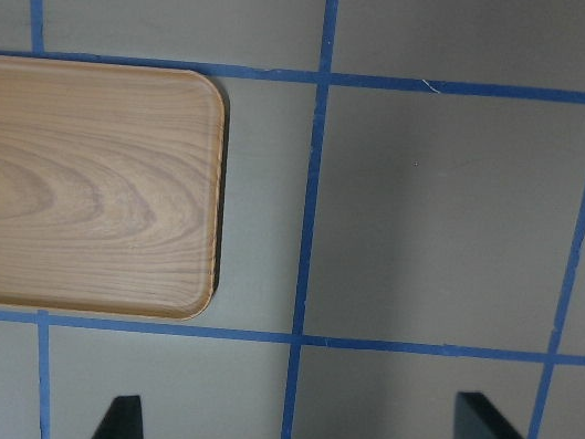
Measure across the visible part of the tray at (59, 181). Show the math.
Physical size ≈ 22.7 cm
Edge pixels: (46, 307), (64, 61)
Apparent size = √((64 - 46)² + (307 - 61)²) = 247 px
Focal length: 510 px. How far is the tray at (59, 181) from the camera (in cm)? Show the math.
Depth = focal length × physical size / apparent size = 510 × 22.7 / 247 = 46.9 cm
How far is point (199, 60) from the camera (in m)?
0.435
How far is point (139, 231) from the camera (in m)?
0.468
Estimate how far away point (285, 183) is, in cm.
45.7
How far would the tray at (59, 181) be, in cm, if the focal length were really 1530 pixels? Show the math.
Depth = focal length × physical size / apparent size = 1530 × 22.7 / 247 = 140.6 cm
